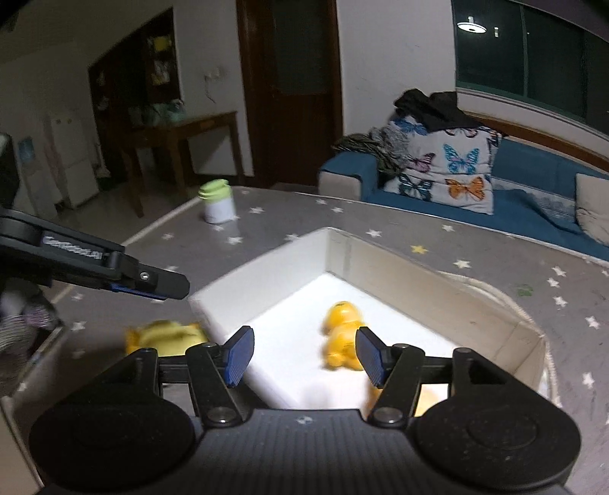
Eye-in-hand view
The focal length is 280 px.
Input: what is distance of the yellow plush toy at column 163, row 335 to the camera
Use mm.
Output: 237 mm.
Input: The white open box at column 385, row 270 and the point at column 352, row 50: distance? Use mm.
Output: The distance is about 1922 mm.
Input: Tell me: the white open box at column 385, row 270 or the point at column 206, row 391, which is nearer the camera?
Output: The nearer one is the point at column 206, row 391.
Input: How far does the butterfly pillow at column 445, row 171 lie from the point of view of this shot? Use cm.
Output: Roughly 131.8 cm.
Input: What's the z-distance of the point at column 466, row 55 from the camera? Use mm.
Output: The point at column 466, row 55 sits about 1581 mm away.
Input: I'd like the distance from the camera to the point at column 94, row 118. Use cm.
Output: Somewhere near 304.7 cm.
